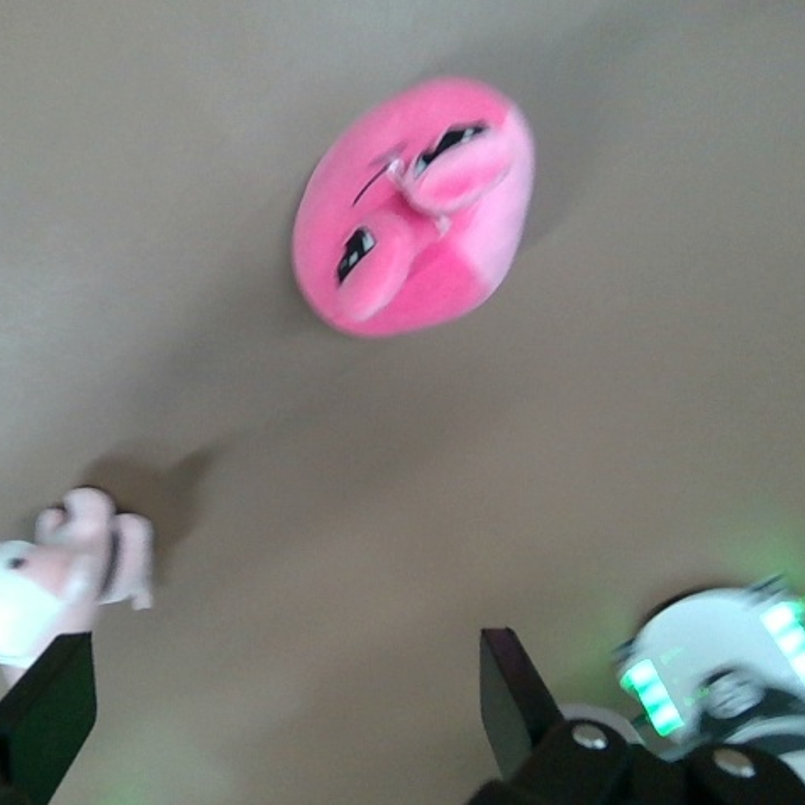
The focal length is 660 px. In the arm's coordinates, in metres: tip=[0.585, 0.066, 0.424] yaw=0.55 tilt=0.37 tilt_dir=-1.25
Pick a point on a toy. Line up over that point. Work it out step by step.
Toy: at (407, 229)
Where the gripper would land: (344, 307)
Error right in the image ~ 0.035 m
Error up in the image ~ 0.042 m
Image right, in the arm's axes = (cos(yaw), sin(yaw)) = (cos(0.55), sin(0.55)) = (0.853, 0.523)
Image up, in the arm's axes = (-sin(yaw), cos(yaw)) = (-0.523, 0.853)
Move = error right * image right + error up * image up = 0.035 * (0.853, 0.523) + 0.042 * (-0.523, 0.853) = (0.008, 0.054) m
Target = tip + move = (0.585, 0.066) + (0.008, 0.054) = (0.593, 0.120) m
Length of the move = sqrt(0.008**2 + 0.054**2) = 0.055 m
Lined up already (within 0.02 m)? 0.055 >= 0.02, so no
